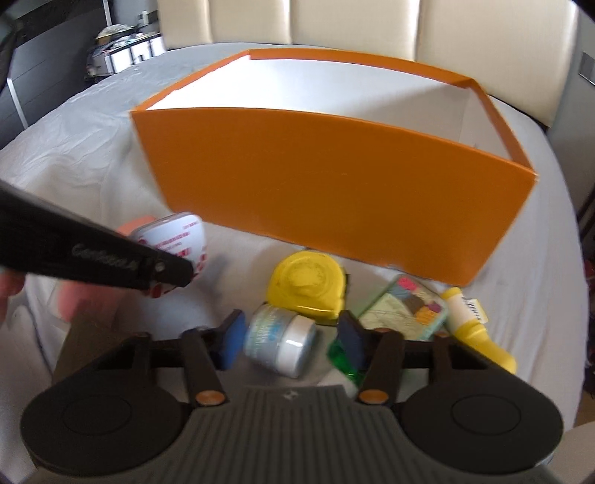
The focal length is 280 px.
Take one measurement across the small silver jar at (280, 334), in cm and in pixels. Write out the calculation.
Physical size ≈ 3.7 cm
Edges: (266, 368), (291, 311)
Apparent size = √((291 − 266)² + (368 − 311)²) = 62 px
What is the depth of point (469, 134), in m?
0.244
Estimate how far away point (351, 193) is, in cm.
17.0
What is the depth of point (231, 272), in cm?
22.0
